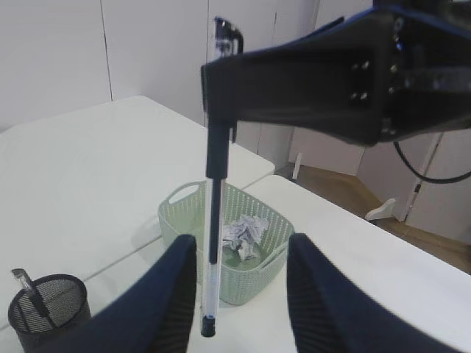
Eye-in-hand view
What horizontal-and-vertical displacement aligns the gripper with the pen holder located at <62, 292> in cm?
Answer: left by 21.9 cm, then down by 23.8 cm
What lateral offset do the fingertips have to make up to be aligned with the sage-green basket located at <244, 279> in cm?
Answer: right by 0.8 cm
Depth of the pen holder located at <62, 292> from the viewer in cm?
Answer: 45.4 cm
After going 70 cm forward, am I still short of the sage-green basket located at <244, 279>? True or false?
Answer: false
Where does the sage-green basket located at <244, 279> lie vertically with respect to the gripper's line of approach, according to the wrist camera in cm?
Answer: down by 26.0 cm
